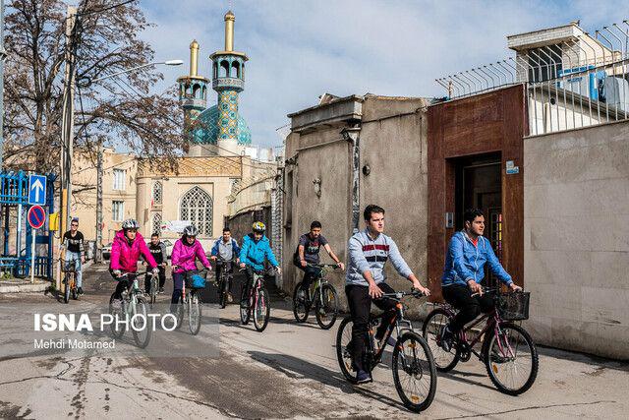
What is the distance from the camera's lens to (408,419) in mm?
5566

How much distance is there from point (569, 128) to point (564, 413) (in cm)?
514

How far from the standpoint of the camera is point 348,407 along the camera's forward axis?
5926mm

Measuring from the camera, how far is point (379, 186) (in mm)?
13078

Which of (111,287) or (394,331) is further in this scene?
(111,287)

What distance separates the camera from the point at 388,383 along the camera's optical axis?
7027 mm

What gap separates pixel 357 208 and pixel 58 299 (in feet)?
27.1

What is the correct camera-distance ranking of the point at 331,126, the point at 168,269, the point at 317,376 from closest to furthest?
the point at 317,376 < the point at 331,126 < the point at 168,269

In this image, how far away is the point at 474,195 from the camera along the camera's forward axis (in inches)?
463

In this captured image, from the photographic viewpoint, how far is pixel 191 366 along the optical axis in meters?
7.73

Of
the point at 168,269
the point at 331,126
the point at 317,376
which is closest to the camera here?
the point at 317,376

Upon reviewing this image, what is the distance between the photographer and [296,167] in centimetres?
1717

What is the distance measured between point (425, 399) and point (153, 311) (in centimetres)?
920

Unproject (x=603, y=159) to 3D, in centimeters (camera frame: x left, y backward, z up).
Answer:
(-397, -873, 69)

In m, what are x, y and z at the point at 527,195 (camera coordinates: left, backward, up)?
(-3.29, -9.85, 0.23)

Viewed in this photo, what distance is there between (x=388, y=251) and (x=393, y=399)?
1.51m

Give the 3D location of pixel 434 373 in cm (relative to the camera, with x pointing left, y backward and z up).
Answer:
(-107, -565, -145)

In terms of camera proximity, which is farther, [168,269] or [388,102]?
[168,269]

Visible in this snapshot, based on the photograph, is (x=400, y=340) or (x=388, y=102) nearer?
(x=400, y=340)

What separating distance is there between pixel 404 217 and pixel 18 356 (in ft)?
23.8

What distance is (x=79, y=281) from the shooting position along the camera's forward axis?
16.4 m

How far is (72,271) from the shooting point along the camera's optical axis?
52.9ft

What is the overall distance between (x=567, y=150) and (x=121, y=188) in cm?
5341
